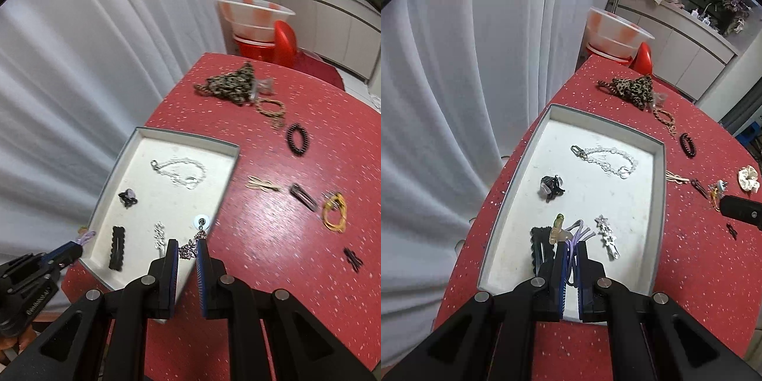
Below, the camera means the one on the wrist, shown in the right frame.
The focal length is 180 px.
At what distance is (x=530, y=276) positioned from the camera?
0.206 meters

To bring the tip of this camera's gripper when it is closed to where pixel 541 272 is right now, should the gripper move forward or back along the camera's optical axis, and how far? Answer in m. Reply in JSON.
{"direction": "back", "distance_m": 0.037}

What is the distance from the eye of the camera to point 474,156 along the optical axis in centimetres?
51.9

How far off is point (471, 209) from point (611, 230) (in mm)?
585

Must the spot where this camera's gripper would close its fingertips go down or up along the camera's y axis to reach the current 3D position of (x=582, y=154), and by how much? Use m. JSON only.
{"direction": "up", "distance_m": 0.098}

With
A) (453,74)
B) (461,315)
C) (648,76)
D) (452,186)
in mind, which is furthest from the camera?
(452,186)

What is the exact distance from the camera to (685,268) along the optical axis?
238mm

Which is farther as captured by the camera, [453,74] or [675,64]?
[675,64]

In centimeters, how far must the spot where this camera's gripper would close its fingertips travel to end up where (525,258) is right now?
11.2

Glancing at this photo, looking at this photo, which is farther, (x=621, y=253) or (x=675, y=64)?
(x=675, y=64)

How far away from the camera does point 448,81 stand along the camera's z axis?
0.263 m

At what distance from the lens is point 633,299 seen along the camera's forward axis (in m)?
0.065

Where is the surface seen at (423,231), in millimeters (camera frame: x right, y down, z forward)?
(-435, 112, 389)

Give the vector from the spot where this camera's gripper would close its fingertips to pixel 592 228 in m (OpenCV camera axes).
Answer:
(0.029, 0.010, 0.110)

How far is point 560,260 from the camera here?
9.9cm

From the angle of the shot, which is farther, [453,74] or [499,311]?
[453,74]

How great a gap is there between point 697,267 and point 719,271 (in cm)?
7.6

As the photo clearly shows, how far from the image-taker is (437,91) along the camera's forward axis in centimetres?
26.8

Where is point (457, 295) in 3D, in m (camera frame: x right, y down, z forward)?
(-0.156, 0.141, 0.179)

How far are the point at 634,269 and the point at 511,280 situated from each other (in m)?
0.168

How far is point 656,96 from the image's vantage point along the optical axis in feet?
1.179

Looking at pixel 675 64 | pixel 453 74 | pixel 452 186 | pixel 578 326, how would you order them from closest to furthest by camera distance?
1. pixel 578 326
2. pixel 453 74
3. pixel 452 186
4. pixel 675 64

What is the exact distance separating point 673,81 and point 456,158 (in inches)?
73.88

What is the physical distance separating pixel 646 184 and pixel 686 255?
14.2cm

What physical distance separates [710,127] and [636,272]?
0.496 metres

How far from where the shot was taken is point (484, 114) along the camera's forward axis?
16.09 inches

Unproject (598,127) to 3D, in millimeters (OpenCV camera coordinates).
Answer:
(46, -107, 294)
